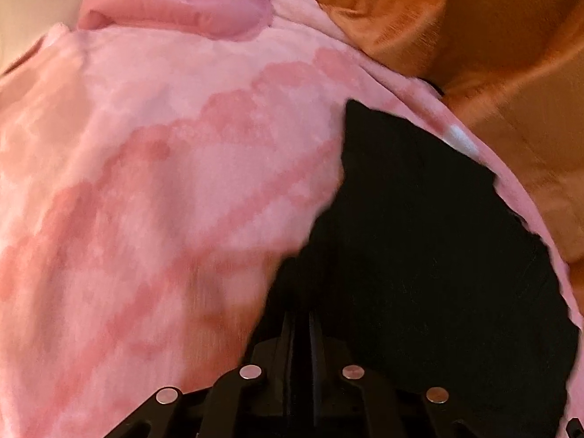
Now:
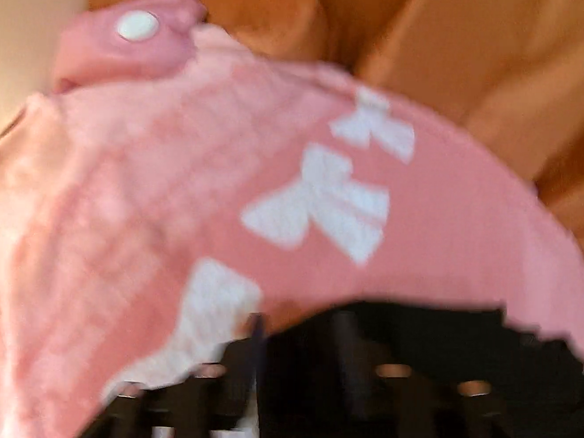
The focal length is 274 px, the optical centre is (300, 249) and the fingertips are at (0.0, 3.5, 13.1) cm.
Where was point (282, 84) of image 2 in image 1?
[374, 92]
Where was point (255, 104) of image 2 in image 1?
[344, 111]
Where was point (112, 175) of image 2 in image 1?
[144, 178]
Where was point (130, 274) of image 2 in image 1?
[170, 351]
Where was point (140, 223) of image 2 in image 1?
[186, 273]
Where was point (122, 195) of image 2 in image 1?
[159, 218]
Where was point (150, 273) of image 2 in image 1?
[200, 355]
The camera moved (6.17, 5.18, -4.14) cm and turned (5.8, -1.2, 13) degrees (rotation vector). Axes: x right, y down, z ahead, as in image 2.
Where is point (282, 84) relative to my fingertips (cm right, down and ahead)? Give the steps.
Match in image 1: (374, 92)
Lens distortion: too large to triangulate
Estimated depth ≈ 26.8 cm
Right of the camera ≈ -2.1 cm
Down from the camera ≈ -18.6 cm
From the fingertips = (right, down, depth) − fingertips = (-2.1, -18.6, 26.8) − (0.0, 3.5, 13.1) = (-2.1, -22.1, 13.7) cm
Is that point where the fingertips would close? no
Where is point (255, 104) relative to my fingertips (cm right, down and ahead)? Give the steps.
Match in image 1: (344, 111)
Lens distortion: too large to triangulate
Estimated depth ≈ 24.8 cm
Right of the camera ≈ -4.7 cm
Down from the camera ≈ -14.7 cm
From the fingertips = (right, down, depth) − fingertips = (-4.7, -14.7, 24.8) − (0.0, 3.5, 13.1) = (-4.7, -18.2, 11.7) cm
Is that point where the fingertips would close? no
